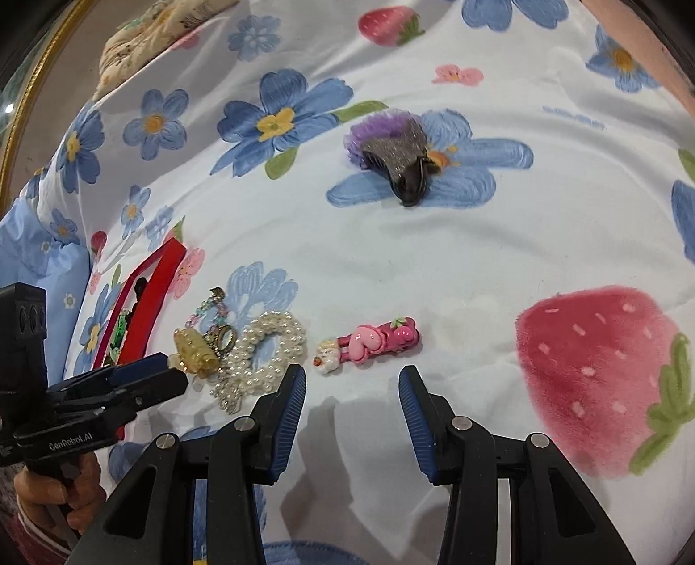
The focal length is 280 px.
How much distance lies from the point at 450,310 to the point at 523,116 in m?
0.240

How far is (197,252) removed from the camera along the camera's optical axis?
1.034 ft

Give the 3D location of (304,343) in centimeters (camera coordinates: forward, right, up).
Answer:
(16.5, -2.7, -3.7)

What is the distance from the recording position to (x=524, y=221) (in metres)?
0.146

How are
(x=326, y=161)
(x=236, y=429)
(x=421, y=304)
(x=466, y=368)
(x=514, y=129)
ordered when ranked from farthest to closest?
(x=326, y=161) → (x=514, y=129) → (x=421, y=304) → (x=466, y=368) → (x=236, y=429)

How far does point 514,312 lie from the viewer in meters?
0.118

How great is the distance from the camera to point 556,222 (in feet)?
0.445

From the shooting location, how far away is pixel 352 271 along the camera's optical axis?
0.182 metres

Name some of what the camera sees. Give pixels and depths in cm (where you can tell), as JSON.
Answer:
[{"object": "pearl bracelet", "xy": [267, 348]}, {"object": "pink strawberry hair clip", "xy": [374, 345], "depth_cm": 13.5}]

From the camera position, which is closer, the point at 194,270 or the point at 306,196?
the point at 306,196

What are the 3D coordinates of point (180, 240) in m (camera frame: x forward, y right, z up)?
(0.366, -0.257, 0.069)

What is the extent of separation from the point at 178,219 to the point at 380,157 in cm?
39.2

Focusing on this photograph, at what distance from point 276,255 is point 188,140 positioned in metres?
0.448

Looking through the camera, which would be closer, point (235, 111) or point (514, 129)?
point (514, 129)

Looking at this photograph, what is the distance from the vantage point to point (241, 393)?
0.530ft

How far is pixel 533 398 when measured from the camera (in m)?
0.090

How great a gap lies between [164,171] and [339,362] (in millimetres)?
611

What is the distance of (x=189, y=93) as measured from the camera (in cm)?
39.4
